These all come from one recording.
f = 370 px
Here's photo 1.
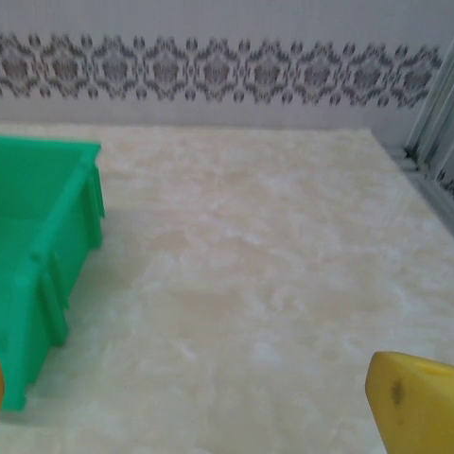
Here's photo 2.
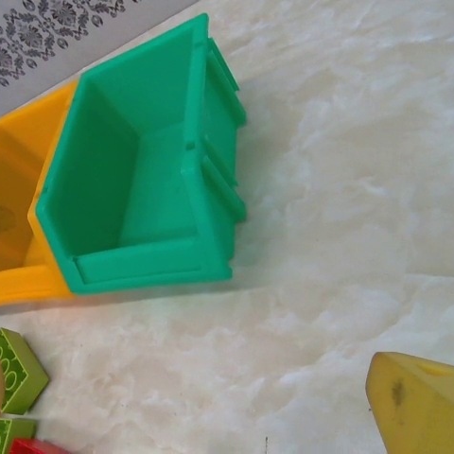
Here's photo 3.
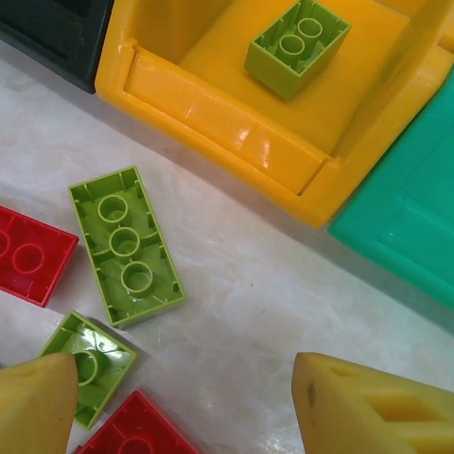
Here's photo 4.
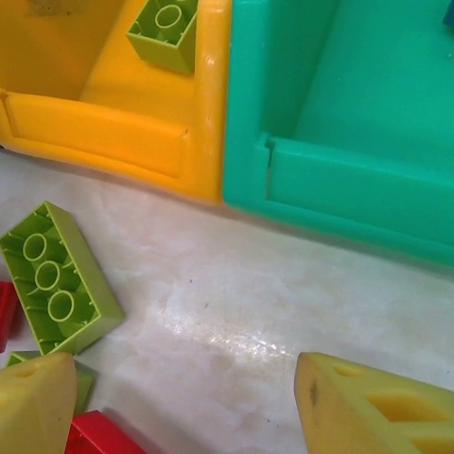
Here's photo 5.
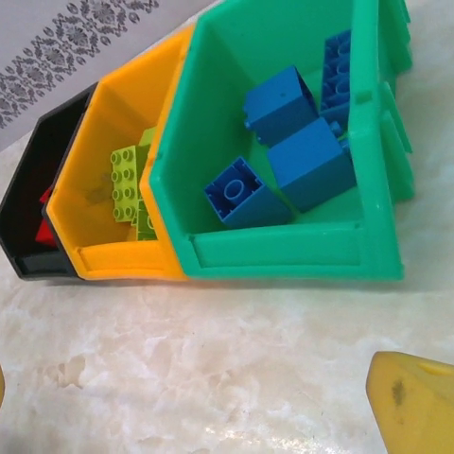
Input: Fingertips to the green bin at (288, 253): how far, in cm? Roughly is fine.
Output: 11
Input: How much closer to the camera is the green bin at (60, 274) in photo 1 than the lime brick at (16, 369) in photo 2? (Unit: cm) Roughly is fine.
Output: 7
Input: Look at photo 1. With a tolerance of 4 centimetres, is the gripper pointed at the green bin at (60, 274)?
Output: no
